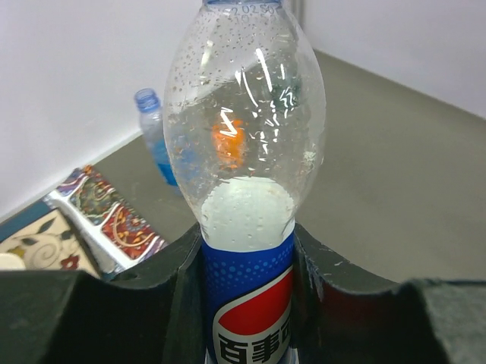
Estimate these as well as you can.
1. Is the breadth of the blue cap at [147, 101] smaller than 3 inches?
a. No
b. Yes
b
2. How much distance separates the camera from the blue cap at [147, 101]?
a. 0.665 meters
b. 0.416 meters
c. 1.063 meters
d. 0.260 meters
b
